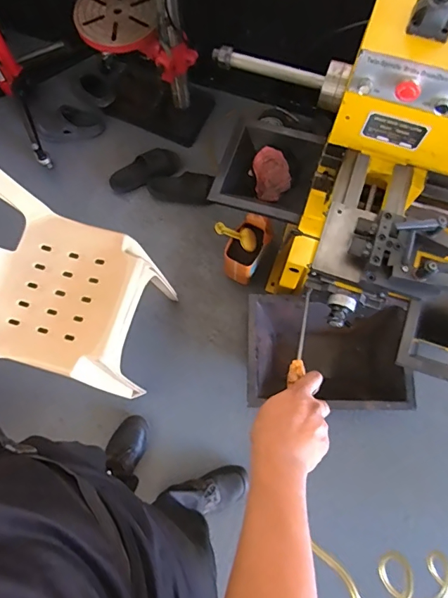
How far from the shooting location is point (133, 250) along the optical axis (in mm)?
1014

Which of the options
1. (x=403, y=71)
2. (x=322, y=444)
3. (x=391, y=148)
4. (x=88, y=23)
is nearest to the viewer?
(x=322, y=444)

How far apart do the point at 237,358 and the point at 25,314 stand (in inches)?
26.34

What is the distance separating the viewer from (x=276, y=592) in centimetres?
33.8

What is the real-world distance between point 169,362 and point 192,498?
46.1 centimetres

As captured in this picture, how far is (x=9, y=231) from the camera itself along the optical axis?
0.984m

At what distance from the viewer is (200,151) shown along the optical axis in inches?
59.22

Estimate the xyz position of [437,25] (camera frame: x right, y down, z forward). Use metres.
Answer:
(0.344, -0.441, 0.669)

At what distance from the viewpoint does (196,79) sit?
157.6cm

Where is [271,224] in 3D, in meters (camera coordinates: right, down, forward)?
(0.145, -0.231, 1.274)

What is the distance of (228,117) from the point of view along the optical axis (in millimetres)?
1506

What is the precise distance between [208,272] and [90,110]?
0.765 meters

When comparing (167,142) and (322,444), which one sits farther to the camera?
(167,142)

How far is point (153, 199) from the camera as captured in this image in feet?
4.913

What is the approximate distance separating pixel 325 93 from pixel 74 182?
100.0cm

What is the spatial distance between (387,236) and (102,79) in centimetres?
139.4

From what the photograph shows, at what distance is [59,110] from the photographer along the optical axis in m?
1.537

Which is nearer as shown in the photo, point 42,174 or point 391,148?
point 391,148

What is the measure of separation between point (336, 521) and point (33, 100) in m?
1.785

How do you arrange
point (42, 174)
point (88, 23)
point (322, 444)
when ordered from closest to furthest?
point (322, 444), point (88, 23), point (42, 174)

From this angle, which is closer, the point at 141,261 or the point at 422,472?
the point at 141,261

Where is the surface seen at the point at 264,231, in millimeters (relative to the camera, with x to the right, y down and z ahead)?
(127, -209, 1286)

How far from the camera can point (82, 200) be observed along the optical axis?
1.480m
